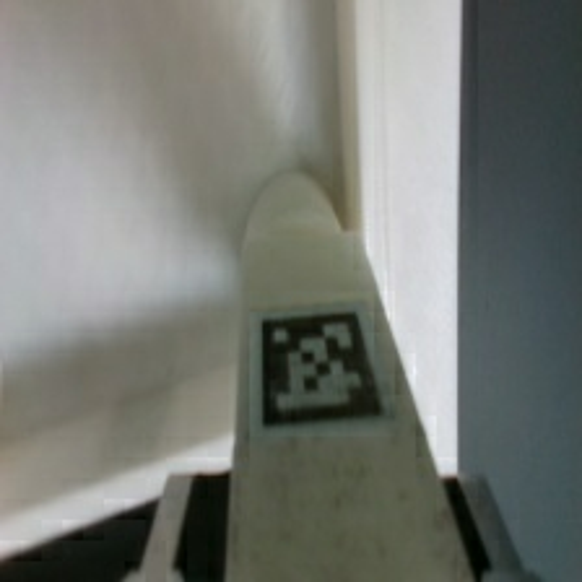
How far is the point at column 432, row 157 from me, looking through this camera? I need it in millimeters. around 107 millimeters
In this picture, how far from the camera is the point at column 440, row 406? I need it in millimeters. around 125 millimeters
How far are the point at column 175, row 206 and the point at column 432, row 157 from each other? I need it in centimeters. around 7.3 centimeters
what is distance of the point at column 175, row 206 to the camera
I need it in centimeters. around 12.2 centimeters
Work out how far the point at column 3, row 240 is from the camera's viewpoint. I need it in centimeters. around 11.8 centimeters
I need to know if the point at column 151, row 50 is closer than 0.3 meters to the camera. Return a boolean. true
